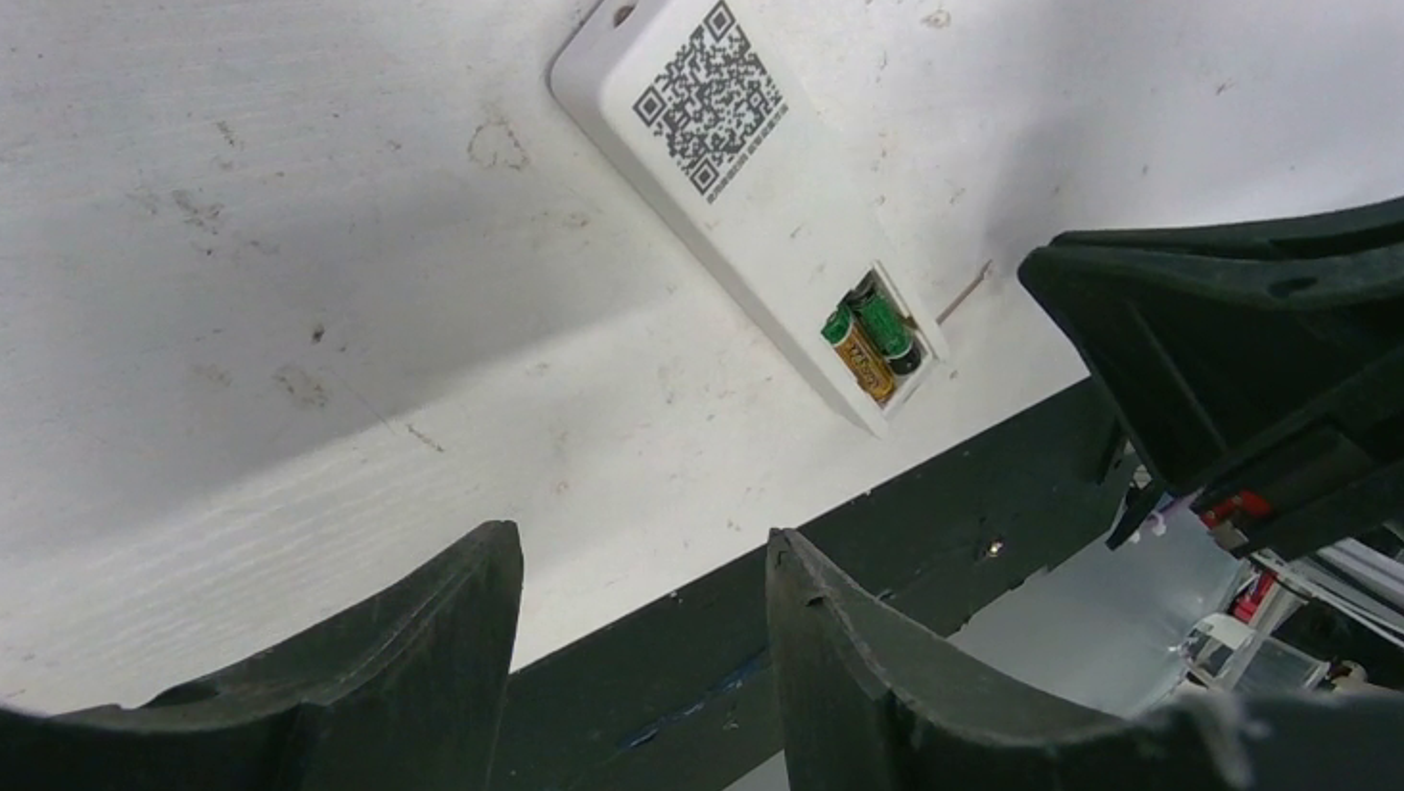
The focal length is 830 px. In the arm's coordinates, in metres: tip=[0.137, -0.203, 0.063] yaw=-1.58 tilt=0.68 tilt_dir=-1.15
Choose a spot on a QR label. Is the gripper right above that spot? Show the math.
QR label: at (712, 108)
Spot straight below the gripper: (499, 400)
Error right in the picture: about 0.041 m
Error up in the picture: about 0.061 m
Picture right, in the arm's axes = (cos(yaw), sin(yaw)) = (cos(-1.58), sin(-1.58)) = (-0.009, -1.000)
Picture up, in the arm's axes = (-sin(yaw), cos(yaw)) = (1.000, -0.009)
Move = error right * picture right + error up * picture up = 0.041 * (-0.009, -1.000) + 0.061 * (1.000, -0.009) = (0.061, -0.042) m
Target = tip + move = (0.137, -0.203) + (0.061, -0.042) = (0.198, -0.245) m
Distance to move = sqrt(0.061^2 + (-0.042)^2) = 0.074 m
Lined up (within 0.02 m)? 0.074 >= 0.02, so no
